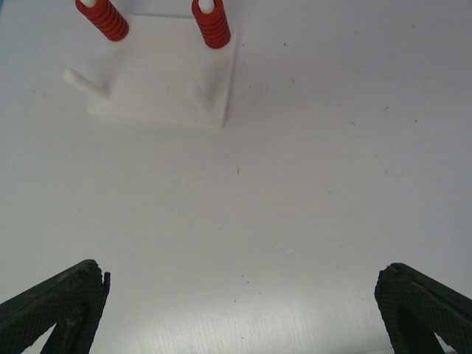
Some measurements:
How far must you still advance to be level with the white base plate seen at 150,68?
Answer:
Around 28.5 cm
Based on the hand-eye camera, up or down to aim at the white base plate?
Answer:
Up
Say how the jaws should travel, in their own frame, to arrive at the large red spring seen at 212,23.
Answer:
Left: 2.5 cm, up: 8.3 cm, forward: 24.7 cm
